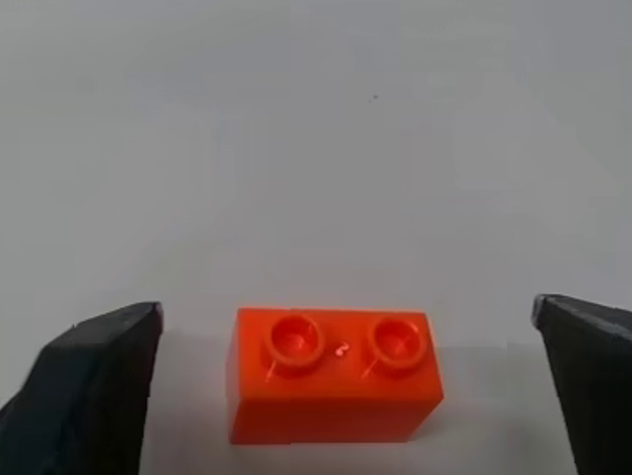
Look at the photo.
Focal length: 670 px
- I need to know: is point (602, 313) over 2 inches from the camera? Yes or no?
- yes
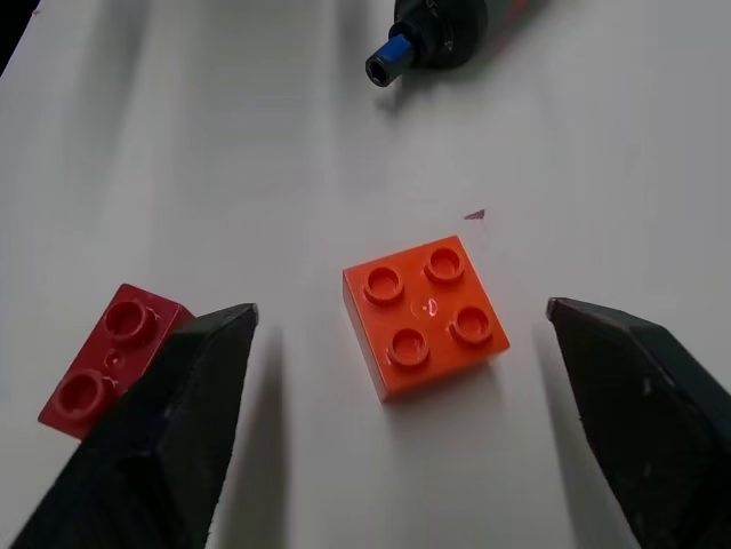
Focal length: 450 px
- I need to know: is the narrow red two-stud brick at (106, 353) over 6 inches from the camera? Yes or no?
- no
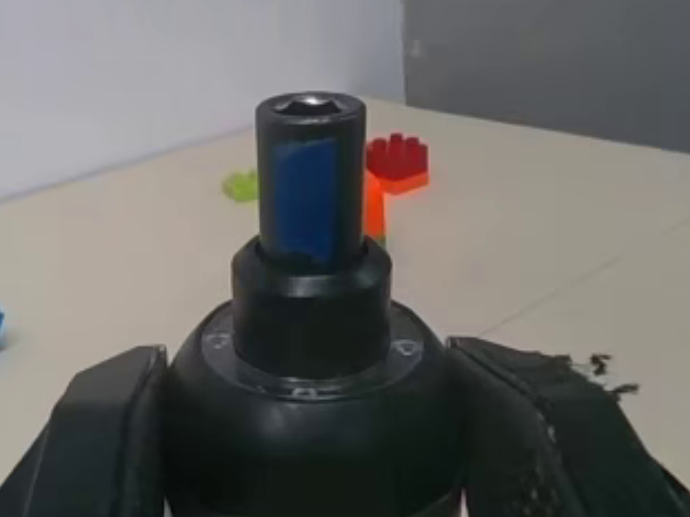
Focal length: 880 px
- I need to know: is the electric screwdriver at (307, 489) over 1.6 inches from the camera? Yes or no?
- yes
